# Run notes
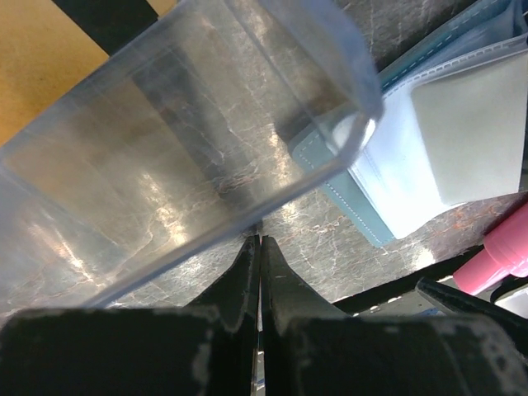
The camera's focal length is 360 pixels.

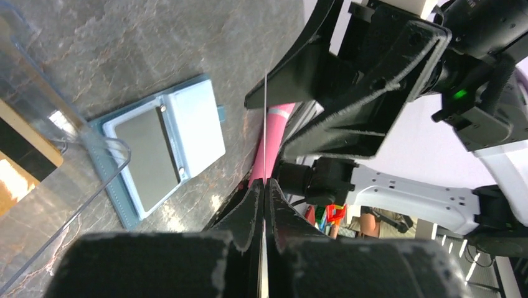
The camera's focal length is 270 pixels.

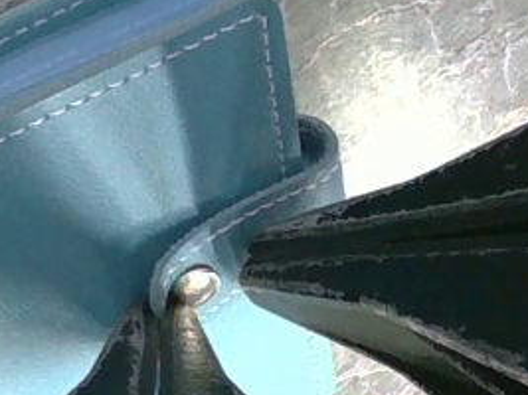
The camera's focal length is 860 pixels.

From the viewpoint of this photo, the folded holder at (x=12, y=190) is 121mm away.
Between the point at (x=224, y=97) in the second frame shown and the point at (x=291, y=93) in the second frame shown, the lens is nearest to the point at (x=291, y=93) in the second frame shown.
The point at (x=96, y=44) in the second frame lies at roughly 202mm from the camera.
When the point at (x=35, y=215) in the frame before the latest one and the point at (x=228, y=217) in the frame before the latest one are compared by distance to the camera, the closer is the point at (x=228, y=217) in the frame before the latest one.
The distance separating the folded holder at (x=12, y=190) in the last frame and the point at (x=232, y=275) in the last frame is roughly 43mm.
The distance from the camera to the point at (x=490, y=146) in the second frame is 273mm.
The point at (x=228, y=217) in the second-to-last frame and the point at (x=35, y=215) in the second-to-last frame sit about 168mm from each other.
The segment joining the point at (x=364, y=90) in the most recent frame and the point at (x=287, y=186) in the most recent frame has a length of 32mm.
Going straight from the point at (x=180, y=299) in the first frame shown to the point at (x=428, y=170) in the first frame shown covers 124mm.
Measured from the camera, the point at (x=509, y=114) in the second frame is 249mm away.
